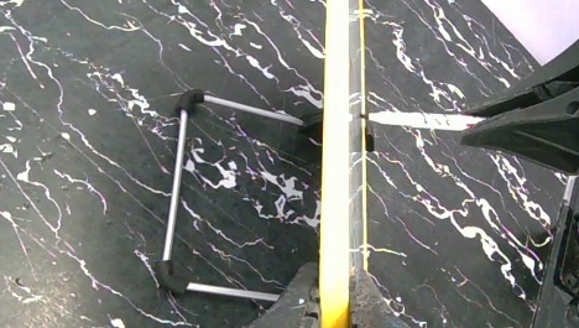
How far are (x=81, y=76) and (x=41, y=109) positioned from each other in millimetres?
40

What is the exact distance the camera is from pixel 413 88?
0.580 metres

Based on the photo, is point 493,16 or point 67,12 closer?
point 67,12

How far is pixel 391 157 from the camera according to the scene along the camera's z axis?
510 mm

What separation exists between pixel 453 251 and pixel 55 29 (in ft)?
1.234

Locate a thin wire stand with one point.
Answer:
(176, 192)

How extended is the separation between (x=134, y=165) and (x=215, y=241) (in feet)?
0.248

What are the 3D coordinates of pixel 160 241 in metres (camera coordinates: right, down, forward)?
(-0.084, 0.052, 0.359)

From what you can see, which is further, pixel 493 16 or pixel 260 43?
pixel 493 16

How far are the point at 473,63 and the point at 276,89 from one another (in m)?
0.316

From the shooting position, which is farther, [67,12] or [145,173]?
[67,12]

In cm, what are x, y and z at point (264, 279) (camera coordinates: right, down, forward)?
(-1.7, 8.3, 38.2)

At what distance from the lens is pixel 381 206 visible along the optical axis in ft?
1.550

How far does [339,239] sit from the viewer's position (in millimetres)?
120

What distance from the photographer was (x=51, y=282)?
0.315 metres

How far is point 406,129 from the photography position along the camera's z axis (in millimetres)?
541

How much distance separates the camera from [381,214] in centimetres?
46.8

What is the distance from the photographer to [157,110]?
16.03 inches
